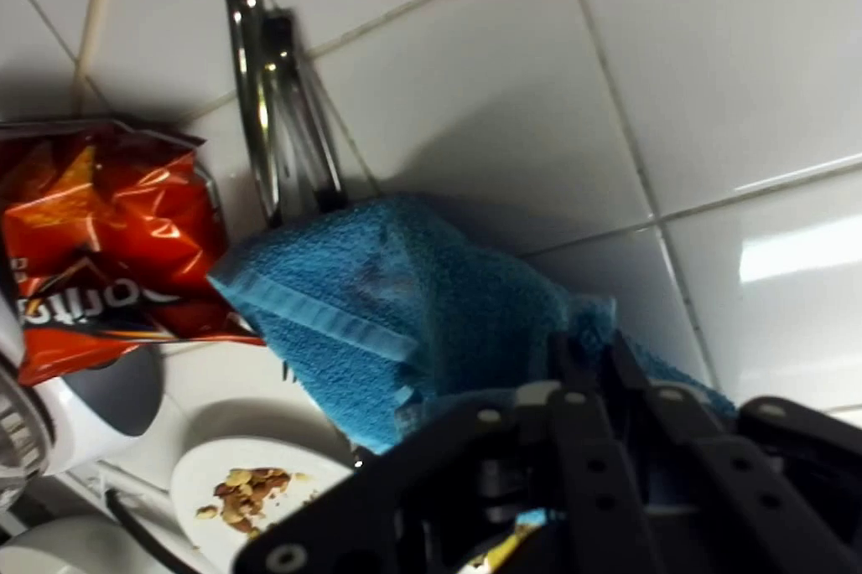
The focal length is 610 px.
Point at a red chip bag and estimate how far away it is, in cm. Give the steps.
Position in the image: (111, 223)
Edges: (94, 120), (137, 346)
Size in pixels = √((137 − 94)² + (346 − 120)²) = 230 px
Real size ≈ 10.5 cm
Distance from the camera = focal length × real size ÷ size in pixels = 610 × 10.5 ÷ 230 = 27.8 cm
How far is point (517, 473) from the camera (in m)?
0.122
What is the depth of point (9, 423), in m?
0.329
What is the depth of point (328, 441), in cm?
38.5
